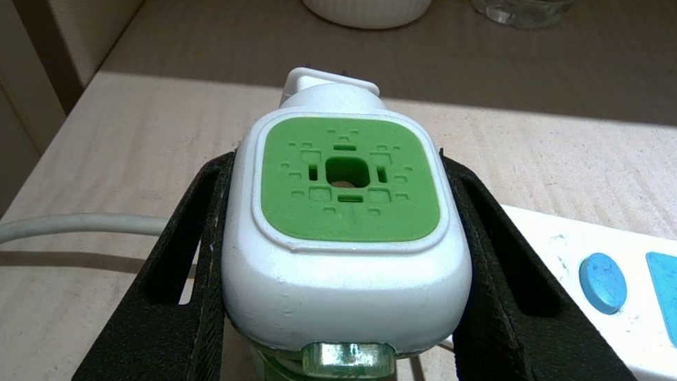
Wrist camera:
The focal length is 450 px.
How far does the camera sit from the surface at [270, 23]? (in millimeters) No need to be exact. 279
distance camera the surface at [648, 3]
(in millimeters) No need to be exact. 337
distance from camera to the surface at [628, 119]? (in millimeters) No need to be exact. 250
